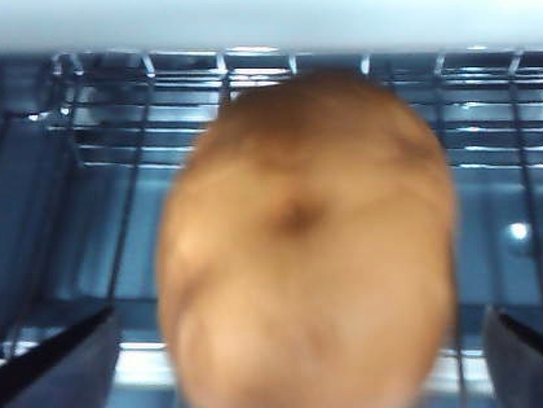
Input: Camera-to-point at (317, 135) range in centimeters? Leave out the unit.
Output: 12
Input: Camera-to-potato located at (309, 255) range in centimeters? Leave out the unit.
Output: 10
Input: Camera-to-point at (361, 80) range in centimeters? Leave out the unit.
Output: 13
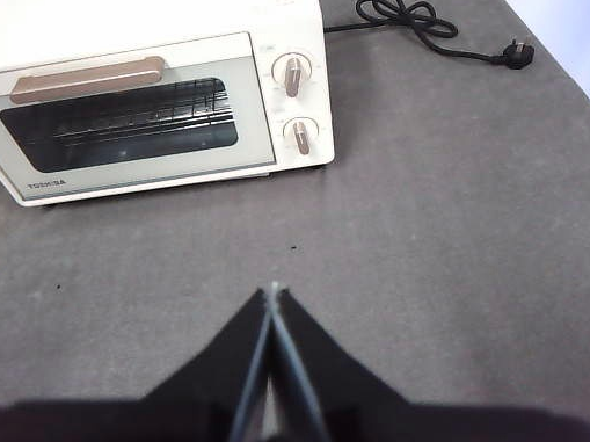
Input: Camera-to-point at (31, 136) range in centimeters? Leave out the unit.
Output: 51
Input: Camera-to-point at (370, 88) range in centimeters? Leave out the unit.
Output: 69
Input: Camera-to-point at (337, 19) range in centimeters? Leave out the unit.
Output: 81
